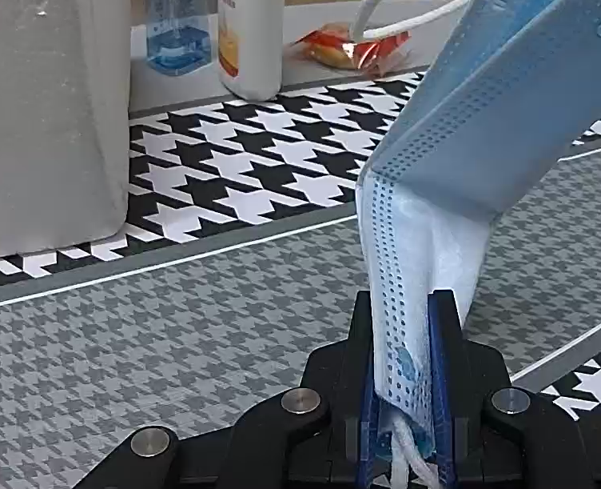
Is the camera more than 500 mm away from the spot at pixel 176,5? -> no
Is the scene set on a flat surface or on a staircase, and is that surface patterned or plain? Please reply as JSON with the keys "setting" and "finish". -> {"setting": "flat surface", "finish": "patterned"}
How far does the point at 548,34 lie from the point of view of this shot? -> 86 mm
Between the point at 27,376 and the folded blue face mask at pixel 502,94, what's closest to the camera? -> the folded blue face mask at pixel 502,94
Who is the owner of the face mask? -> The photo does not show who owns the face mask, so I cannot tell.
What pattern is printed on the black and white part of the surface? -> It bears a houndstooth pattern.
